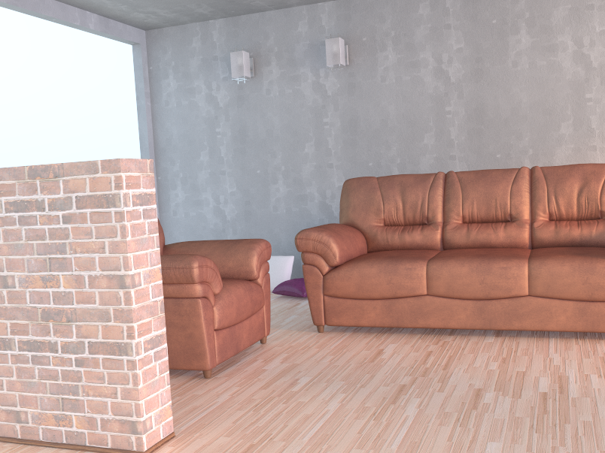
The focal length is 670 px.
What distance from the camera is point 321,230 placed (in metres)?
4.15

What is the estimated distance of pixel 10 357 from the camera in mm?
2529

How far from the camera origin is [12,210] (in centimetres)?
247

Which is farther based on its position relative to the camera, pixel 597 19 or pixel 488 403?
pixel 597 19

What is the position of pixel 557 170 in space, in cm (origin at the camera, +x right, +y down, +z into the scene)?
(165, -37, 435)

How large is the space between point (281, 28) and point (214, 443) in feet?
14.1

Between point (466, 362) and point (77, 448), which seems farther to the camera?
point (466, 362)

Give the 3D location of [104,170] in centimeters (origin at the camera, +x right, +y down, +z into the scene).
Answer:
(-69, -19, 231)

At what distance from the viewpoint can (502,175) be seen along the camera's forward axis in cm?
445

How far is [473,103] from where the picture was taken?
5.38m

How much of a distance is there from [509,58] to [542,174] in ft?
4.35

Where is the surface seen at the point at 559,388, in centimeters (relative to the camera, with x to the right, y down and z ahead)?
(110, 69, 284)

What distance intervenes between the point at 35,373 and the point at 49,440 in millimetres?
259

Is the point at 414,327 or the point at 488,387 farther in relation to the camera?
the point at 414,327

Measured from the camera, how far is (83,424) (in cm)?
243

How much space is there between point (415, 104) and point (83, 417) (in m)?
3.96

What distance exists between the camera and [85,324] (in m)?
2.39

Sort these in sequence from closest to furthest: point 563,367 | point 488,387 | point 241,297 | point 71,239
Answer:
point 71,239, point 488,387, point 563,367, point 241,297

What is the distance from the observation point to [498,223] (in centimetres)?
436

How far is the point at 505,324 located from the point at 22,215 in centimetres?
258

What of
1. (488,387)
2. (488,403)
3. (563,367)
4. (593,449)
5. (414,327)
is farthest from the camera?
(414,327)

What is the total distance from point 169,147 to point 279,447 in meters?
4.48

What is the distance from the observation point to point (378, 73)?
18.5ft
